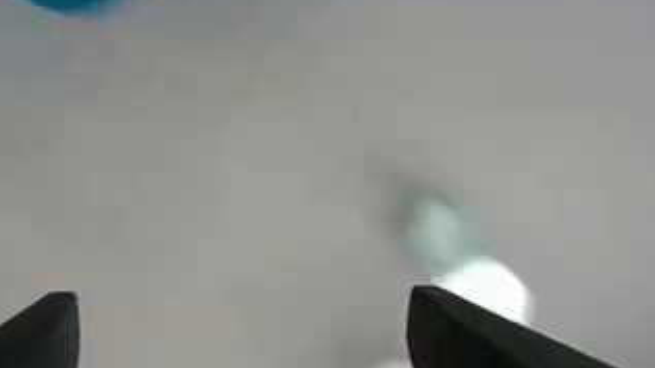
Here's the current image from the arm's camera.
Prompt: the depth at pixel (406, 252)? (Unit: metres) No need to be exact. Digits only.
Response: 0.28

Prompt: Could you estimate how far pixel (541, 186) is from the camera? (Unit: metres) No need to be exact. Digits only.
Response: 0.27

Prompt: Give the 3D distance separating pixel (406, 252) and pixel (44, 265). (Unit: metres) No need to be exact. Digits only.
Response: 0.15

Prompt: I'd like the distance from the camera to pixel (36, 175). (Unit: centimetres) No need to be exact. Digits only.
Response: 25

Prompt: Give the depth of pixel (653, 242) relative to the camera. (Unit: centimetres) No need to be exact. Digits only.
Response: 28

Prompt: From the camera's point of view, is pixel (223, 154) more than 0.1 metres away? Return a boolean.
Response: True

